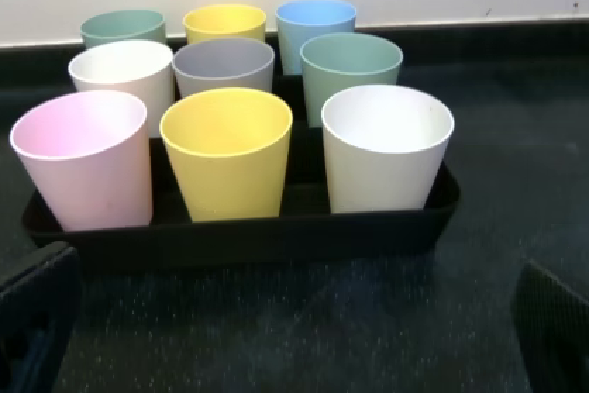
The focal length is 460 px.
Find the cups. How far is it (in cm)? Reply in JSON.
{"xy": [227, 133], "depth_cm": 30.7}
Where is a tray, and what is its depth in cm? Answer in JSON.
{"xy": [241, 237], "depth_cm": 26.8}
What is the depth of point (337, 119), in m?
0.285
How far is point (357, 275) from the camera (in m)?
0.277
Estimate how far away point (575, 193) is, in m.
0.334
